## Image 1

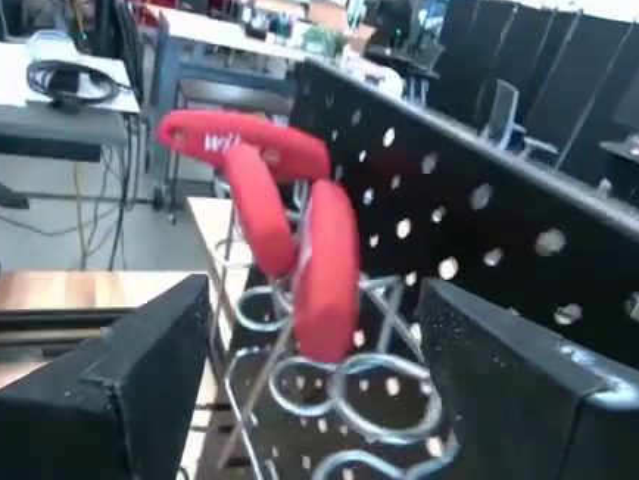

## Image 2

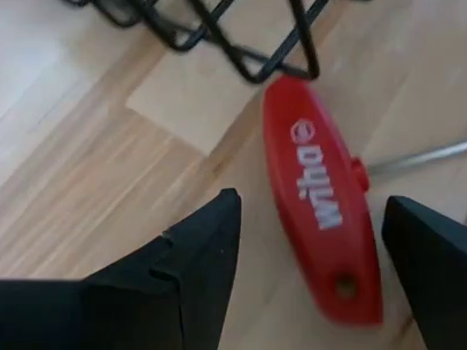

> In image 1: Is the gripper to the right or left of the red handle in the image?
Right
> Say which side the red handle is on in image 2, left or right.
Right
